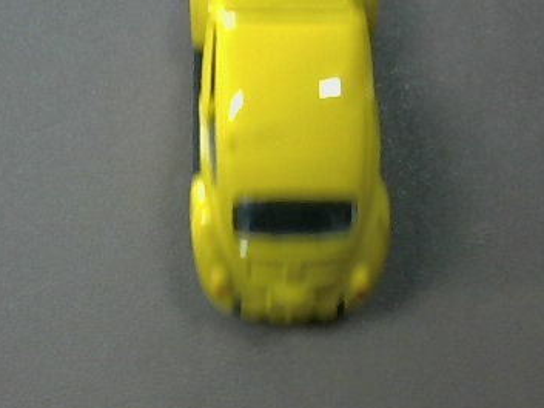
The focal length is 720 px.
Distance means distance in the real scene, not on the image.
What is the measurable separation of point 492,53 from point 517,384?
0.09m

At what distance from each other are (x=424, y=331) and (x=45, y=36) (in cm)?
12.6

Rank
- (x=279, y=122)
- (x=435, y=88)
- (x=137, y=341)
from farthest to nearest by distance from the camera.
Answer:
(x=435, y=88)
(x=137, y=341)
(x=279, y=122)

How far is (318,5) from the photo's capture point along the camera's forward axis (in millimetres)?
161

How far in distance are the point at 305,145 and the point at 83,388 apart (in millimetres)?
79

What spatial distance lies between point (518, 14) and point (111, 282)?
0.435 ft

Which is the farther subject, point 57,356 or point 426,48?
point 426,48

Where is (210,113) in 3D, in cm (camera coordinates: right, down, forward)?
(-1.4, -2.1, 16.3)

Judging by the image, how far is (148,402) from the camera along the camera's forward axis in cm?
17.1

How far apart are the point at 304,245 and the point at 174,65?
67mm

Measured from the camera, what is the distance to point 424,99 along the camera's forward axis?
19.4 cm

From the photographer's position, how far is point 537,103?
19.5cm

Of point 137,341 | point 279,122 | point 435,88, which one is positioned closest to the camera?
point 279,122

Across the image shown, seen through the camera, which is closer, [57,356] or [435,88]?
[57,356]

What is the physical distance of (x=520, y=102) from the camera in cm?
19.5

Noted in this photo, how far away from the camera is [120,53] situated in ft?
0.63

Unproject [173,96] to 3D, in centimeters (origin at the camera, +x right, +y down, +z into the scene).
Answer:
(-2.6, -2.9, 19.0)

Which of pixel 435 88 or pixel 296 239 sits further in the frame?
pixel 435 88

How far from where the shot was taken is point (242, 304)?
168mm

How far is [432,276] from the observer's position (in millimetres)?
182

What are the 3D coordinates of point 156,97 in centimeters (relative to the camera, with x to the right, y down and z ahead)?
(-3.1, -2.8, 19.0)

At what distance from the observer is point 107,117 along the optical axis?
188mm

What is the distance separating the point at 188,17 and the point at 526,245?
0.11 metres
